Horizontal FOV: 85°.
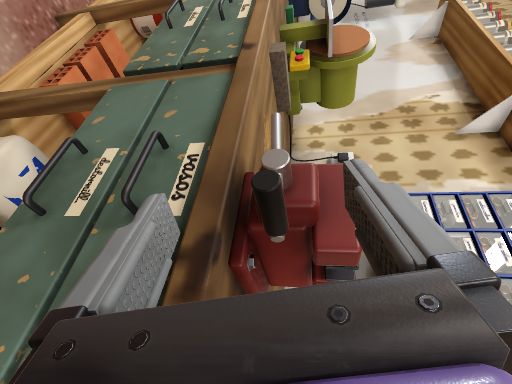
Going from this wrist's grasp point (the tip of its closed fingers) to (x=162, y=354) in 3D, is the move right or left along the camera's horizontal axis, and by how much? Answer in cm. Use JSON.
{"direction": "left", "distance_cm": 1.9}

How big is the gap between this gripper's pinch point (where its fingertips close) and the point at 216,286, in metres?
0.154

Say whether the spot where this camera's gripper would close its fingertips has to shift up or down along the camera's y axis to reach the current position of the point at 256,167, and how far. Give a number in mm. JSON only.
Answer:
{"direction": "up", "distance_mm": 45}

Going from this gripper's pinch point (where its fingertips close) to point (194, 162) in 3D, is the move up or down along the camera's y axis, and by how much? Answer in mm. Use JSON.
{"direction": "up", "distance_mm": 45}

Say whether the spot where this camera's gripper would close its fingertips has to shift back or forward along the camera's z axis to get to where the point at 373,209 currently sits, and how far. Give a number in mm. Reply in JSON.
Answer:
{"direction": "back", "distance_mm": 50}

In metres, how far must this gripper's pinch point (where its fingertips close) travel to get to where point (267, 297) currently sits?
0.091

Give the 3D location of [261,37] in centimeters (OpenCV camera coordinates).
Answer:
(1.1, -30.5, 55.3)

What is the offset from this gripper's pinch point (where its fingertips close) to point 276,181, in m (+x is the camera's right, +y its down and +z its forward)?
(0.013, -0.011, 0.025)

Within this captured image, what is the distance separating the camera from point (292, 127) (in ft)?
4.125

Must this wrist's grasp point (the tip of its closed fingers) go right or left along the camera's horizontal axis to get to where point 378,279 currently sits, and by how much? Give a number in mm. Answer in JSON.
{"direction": "right", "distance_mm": 28}

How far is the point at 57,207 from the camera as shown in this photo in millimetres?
386

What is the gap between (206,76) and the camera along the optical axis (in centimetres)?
54.3

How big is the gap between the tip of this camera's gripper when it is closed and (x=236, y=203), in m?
0.197

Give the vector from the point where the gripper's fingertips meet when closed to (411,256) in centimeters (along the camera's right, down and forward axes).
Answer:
(4.5, 1.4, -7.3)

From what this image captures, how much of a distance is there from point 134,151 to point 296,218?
0.289 metres

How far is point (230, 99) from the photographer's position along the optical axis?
0.431 metres

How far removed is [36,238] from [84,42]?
967 mm

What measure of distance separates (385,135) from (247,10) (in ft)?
2.437

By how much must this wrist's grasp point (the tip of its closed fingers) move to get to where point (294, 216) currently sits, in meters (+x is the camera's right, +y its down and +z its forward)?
(0.039, 0.021, 0.130)

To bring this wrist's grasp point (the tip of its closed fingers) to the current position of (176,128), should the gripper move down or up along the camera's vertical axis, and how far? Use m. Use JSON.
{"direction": "up", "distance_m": 0.107}
